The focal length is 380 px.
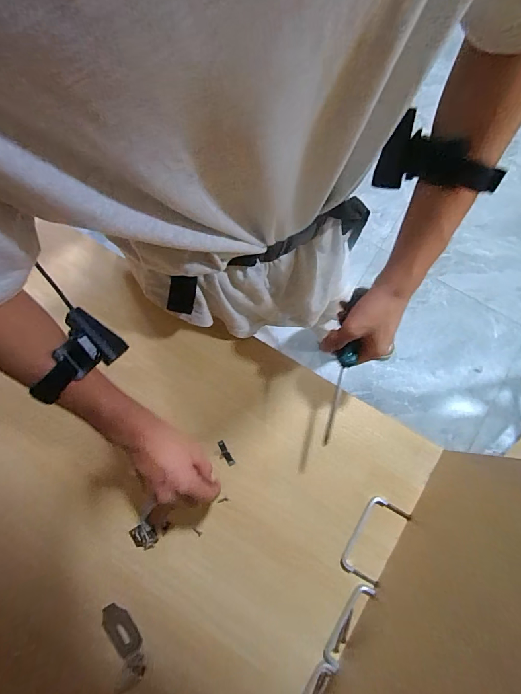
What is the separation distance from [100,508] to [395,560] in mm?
400

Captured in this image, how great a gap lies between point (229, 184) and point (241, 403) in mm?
336

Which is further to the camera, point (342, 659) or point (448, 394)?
point (448, 394)

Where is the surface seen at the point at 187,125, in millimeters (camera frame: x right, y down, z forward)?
(-41, -123, 208)

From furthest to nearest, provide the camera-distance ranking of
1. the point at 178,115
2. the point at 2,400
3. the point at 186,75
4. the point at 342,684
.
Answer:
the point at 2,400, the point at 342,684, the point at 178,115, the point at 186,75

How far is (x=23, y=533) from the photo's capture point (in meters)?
0.527

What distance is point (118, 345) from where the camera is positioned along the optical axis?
0.425 metres

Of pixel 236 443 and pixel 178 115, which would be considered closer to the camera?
pixel 178 115

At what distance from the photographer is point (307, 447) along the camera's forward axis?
0.528 meters

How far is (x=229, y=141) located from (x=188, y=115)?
0.033 metres

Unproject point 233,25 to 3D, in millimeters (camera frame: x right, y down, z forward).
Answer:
(-12, -141, 164)

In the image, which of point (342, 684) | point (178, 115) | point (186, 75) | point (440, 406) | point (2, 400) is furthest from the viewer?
point (440, 406)

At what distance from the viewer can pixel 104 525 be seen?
0.506 m

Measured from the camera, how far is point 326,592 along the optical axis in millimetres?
484

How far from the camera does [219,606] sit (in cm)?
48.6

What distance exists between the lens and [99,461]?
1.699ft

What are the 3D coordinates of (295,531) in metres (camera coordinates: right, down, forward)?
(0.046, 0.246, 0.499)

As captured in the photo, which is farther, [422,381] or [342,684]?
[422,381]

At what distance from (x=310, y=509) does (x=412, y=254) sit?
1.147ft

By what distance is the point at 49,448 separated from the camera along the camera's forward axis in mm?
530

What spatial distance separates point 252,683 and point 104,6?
2.111 ft

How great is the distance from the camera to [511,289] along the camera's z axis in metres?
1.330

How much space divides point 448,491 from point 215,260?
1.336ft
